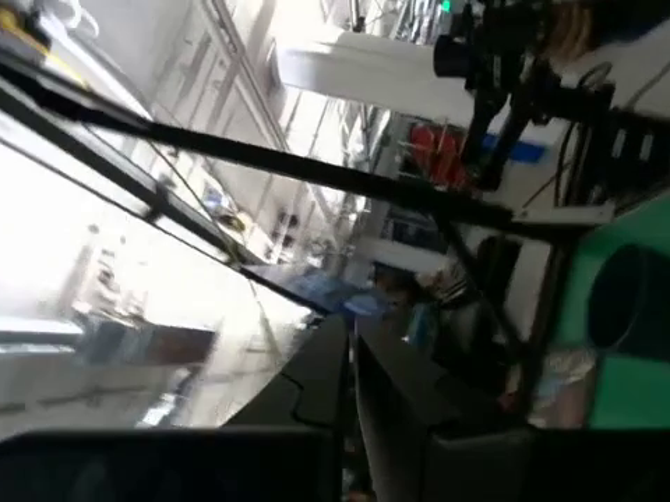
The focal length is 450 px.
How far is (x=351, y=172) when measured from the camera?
2.609 feet

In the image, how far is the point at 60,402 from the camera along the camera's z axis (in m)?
2.551

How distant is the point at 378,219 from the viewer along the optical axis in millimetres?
4305

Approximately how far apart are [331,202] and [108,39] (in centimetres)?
256.0

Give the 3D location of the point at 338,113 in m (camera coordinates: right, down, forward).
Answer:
(0.029, -1.401, 4.628)

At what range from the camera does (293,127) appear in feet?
13.743

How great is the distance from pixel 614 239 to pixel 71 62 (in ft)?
7.478

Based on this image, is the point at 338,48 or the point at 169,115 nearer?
the point at 169,115

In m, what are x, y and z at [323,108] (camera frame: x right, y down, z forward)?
(-0.124, -1.420, 4.498)

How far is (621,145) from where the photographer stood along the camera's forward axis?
71.9 centimetres

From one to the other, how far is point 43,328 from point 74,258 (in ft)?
1.320

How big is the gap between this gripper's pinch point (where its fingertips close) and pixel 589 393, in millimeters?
430

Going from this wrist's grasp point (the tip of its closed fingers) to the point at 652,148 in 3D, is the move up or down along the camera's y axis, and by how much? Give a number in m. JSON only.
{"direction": "up", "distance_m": 0.174}

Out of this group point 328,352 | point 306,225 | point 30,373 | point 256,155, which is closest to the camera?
point 328,352

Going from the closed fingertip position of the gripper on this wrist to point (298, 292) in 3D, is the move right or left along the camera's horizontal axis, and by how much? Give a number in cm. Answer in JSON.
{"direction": "left", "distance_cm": 10.3}

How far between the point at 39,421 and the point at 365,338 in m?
3.039

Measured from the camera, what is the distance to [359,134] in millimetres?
4787

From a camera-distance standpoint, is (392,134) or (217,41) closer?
(217,41)

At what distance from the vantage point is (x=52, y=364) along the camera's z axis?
95.87 inches

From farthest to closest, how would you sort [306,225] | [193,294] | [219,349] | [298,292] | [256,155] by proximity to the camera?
[306,225] > [219,349] > [193,294] > [298,292] > [256,155]

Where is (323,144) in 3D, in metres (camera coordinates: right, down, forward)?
(-0.125, -1.068, 4.537)

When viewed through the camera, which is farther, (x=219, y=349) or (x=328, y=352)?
(x=219, y=349)

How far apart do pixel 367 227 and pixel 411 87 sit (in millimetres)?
1487

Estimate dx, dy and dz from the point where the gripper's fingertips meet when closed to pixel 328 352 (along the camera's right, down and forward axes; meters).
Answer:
(-0.005, -0.001, -0.027)

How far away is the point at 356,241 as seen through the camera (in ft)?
14.362

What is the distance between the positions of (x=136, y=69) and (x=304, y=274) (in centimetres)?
188.6

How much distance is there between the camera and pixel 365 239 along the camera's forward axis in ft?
14.277
